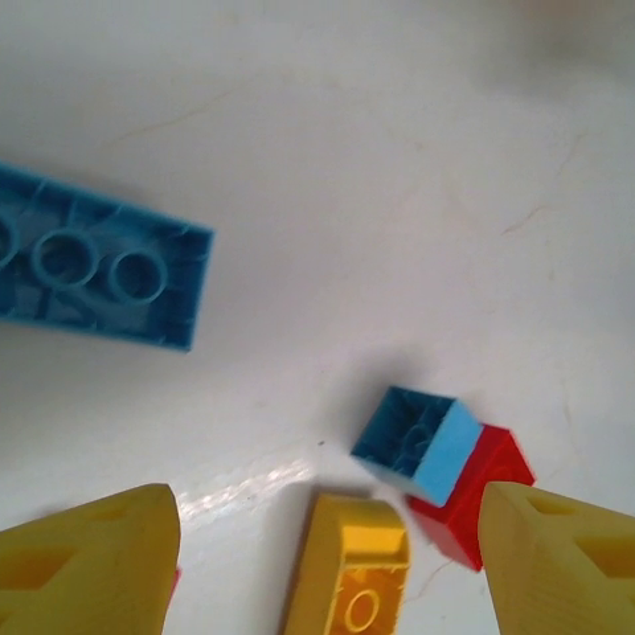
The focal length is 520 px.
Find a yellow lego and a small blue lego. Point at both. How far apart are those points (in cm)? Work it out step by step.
Yellow lego: pixel (351, 584), depth ≈ 16.4 cm
Small blue lego: pixel (426, 443), depth ≈ 17.8 cm
Difference across the image ≈ 4.9 cm
Depth difference = 17.8 − 16.4 = 1.4 cm
Straight-line distance = √(difference across the image² + depth difference²) = √(4.9² + 1.4²) = 5.1 cm
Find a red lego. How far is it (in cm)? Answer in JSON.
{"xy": [465, 506], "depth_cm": 19.4}
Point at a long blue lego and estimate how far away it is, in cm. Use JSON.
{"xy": [46, 246], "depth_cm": 11.3}
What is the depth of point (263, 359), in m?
0.167
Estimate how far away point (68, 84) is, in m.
0.131
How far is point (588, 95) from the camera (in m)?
0.277
